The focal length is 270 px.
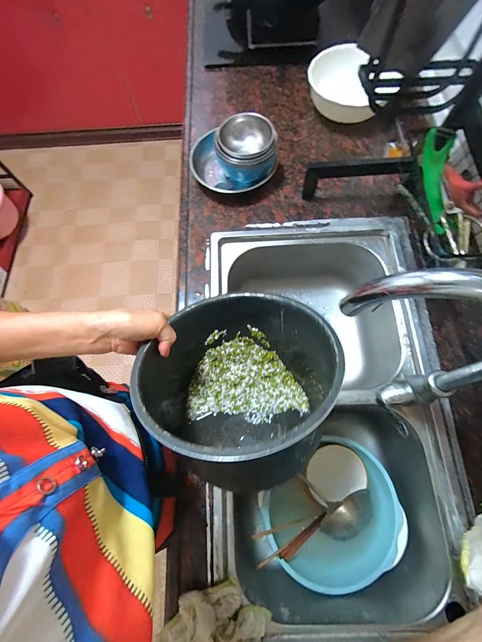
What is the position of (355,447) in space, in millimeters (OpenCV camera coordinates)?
(243, 271, 560)

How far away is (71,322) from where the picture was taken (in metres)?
0.308

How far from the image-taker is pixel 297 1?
2.449 ft

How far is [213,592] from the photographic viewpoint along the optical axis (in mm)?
399

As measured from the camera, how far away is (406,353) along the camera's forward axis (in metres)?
0.541

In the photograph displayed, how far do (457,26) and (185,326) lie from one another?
23.14 inches

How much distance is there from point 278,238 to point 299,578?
69.0 centimetres

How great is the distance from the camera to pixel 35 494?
0.638ft

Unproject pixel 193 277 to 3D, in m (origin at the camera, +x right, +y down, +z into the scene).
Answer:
(-0.108, -0.094, 0.610)

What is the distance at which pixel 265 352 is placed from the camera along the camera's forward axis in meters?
0.450

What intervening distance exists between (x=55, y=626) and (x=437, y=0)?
2.453 feet

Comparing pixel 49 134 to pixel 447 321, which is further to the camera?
pixel 49 134

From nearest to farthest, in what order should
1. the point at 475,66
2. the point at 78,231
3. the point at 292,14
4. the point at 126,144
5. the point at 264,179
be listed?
the point at 475,66 → the point at 264,179 → the point at 292,14 → the point at 78,231 → the point at 126,144

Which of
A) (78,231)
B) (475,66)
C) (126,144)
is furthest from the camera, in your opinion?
(126,144)

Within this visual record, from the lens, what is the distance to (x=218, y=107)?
0.785m

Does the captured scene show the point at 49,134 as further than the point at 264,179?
Yes

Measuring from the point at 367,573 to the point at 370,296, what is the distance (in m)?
0.554

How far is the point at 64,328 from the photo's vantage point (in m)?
0.307

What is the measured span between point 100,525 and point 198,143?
2.537ft

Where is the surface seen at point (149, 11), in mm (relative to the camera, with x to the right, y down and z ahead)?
(-425, -1430, 1337)

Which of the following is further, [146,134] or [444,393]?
[146,134]

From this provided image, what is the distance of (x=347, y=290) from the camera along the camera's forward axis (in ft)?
2.509

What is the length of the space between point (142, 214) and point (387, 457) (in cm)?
174.9
